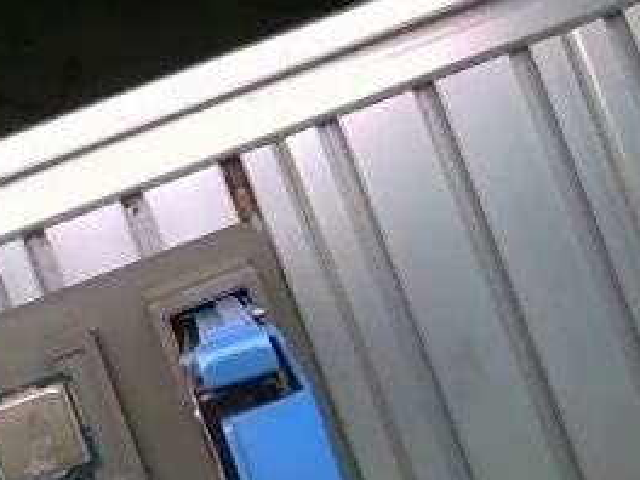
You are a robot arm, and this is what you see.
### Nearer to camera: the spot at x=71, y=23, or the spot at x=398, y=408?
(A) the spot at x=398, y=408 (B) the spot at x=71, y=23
(A)

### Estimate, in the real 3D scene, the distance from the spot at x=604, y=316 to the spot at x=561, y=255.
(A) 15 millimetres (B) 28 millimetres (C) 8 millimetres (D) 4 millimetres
(B)

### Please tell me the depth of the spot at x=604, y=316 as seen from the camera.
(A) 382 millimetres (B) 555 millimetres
(A)

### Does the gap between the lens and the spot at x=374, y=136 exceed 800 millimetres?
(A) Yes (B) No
(B)

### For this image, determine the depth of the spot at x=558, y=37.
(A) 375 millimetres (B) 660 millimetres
(A)

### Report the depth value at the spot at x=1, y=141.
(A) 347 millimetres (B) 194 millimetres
(A)

